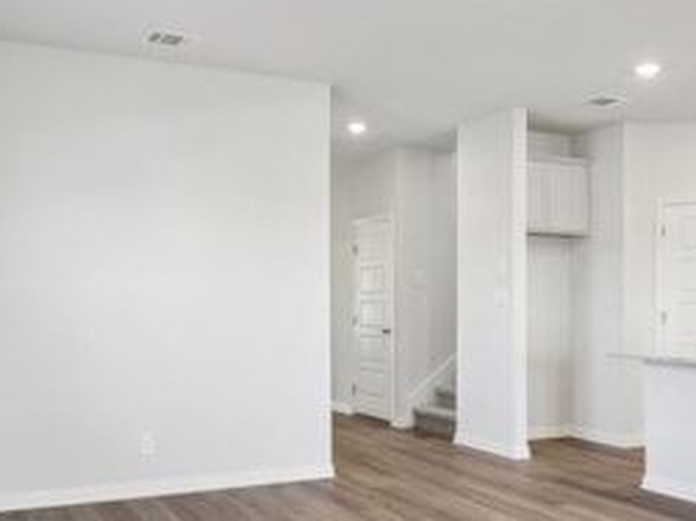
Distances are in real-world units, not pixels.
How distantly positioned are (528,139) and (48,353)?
177 inches

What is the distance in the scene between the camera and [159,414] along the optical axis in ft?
17.0

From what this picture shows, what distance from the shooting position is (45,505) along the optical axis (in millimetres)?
4836

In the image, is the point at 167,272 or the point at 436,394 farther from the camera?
the point at 436,394

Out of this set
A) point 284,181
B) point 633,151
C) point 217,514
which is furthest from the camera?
point 633,151

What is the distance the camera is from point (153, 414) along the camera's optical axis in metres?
5.16

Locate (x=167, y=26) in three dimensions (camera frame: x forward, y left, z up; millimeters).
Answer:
(4609, 984, 1273)

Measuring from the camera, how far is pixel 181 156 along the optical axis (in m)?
5.33

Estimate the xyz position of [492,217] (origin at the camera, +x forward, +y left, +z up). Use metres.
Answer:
(6.72, -1.17, 0.34)

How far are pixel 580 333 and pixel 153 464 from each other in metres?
4.05

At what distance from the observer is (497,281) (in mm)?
6587

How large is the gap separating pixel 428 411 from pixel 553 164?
256cm

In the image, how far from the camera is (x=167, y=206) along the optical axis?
5.27 meters

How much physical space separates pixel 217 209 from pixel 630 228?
3617 mm

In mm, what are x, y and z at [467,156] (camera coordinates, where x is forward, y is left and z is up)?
(7112, -1026, 877)

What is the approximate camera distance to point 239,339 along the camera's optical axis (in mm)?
5445

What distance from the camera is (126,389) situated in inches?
200

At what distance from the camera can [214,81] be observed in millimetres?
5466

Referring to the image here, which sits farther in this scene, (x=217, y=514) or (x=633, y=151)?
(x=633, y=151)

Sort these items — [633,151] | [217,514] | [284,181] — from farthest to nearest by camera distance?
[633,151], [284,181], [217,514]

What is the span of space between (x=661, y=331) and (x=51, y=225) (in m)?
4.89

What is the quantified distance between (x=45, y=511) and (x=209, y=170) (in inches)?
90.7
